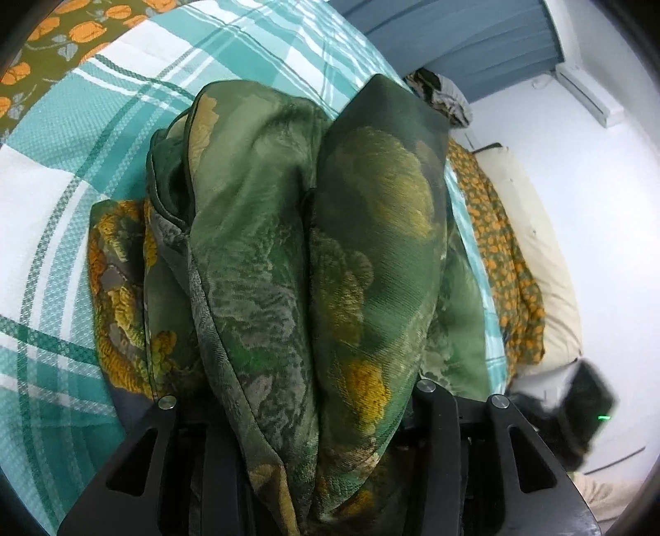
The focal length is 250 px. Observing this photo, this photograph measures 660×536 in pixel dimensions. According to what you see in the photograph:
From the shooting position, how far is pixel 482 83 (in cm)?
160.1

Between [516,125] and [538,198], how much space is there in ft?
2.897

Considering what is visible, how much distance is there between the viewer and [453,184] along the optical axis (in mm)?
962

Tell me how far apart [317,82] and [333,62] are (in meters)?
0.176

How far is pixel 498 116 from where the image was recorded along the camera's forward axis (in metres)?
1.571

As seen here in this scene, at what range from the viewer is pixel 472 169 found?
1.232 m

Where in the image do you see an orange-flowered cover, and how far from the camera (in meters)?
[503, 255], 0.998 meters

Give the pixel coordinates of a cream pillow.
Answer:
(548, 288)

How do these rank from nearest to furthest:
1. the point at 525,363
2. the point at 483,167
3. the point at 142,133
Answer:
the point at 142,133, the point at 525,363, the point at 483,167

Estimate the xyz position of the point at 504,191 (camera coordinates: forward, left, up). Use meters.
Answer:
(1.215, -1.065, 0.499)

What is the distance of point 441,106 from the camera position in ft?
5.325

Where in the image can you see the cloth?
(296, 255)

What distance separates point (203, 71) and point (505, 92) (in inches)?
109.50

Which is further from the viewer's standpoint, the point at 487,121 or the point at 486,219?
the point at 487,121

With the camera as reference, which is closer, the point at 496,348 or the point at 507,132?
the point at 496,348

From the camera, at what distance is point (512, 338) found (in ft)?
3.119

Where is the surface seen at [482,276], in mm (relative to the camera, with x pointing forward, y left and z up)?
(820, -569, -13)

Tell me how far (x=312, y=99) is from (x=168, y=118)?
20.4 centimetres

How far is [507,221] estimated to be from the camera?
110.1 centimetres

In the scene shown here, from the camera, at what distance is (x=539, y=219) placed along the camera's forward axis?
42.61 inches
